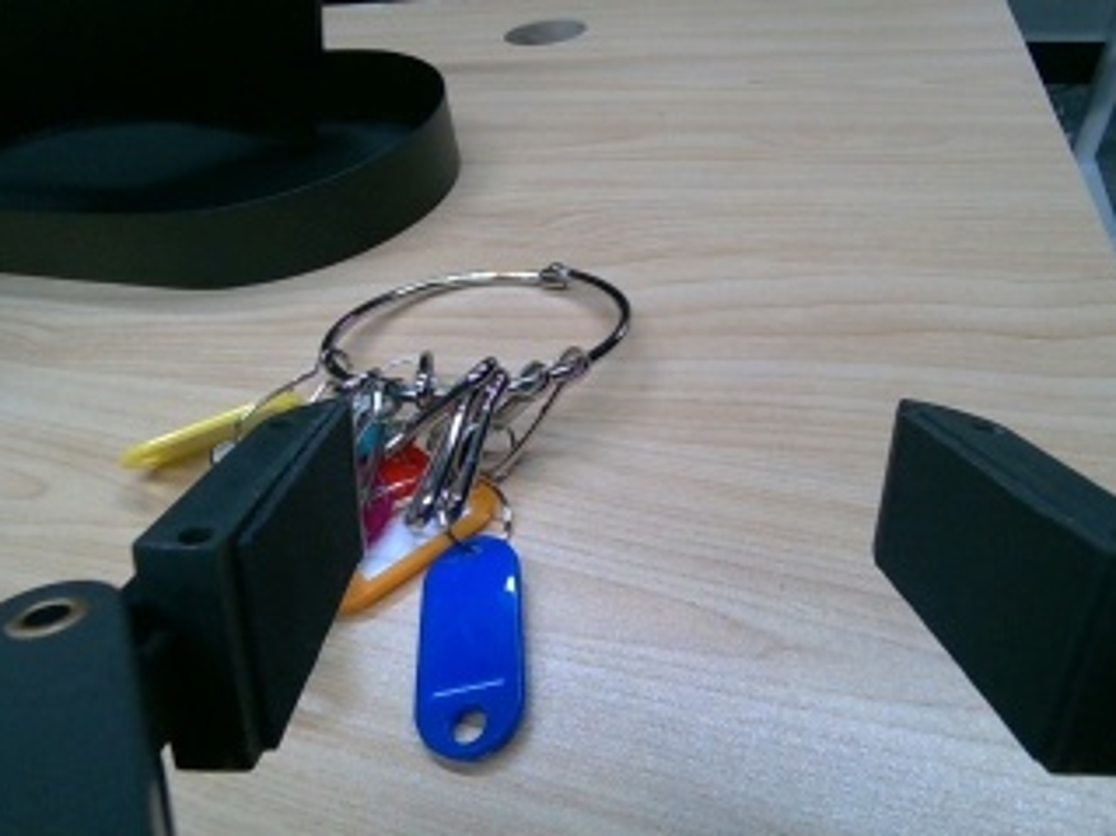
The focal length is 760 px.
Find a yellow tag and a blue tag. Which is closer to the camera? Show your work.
Yellow tag: at (190, 435), depth ≈ 19.1 cm
Blue tag: at (467, 641), depth ≈ 14.8 cm
Compare the depths: 14.8 < 19.1
Answer: blue tag
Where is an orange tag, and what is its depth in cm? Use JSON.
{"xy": [397, 568], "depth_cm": 16.5}
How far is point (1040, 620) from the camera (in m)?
0.07
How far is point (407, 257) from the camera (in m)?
0.27
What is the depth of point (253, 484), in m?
0.07
